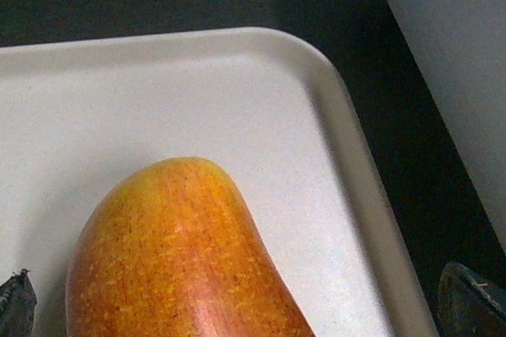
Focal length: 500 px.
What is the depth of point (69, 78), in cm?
19.0
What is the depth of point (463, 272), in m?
0.093
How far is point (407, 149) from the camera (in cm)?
18.7
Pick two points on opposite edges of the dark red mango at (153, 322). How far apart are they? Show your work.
Real span ≈ 5.2 cm
Opposite edges: (67, 330), (299, 309)
Span in pixels = √((299 - 67)² + (330 - 309)²) = 233 px
